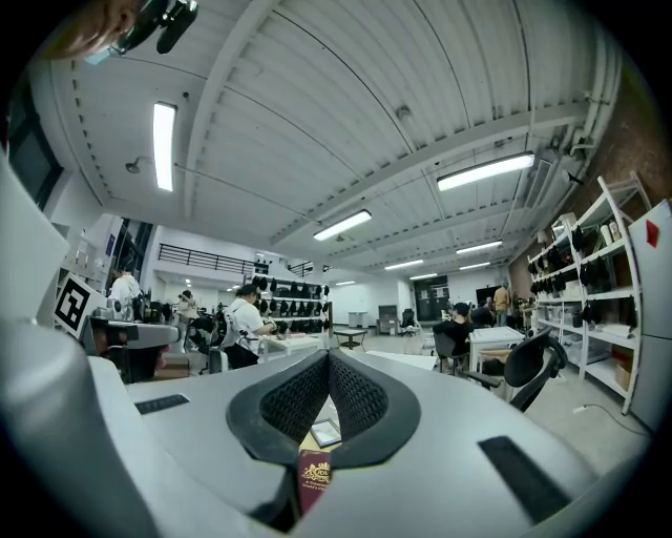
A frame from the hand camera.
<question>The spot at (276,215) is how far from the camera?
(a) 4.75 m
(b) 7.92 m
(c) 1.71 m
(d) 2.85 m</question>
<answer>d</answer>
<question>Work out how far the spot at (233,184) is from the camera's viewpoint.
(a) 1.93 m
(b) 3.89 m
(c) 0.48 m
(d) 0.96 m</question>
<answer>a</answer>
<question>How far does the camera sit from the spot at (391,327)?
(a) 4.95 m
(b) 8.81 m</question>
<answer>a</answer>
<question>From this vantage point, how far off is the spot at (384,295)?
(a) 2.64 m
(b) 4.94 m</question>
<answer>b</answer>
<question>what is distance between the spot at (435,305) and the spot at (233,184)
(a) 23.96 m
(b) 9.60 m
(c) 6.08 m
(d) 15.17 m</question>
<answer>c</answer>
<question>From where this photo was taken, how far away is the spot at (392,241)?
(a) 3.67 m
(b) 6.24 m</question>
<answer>a</answer>
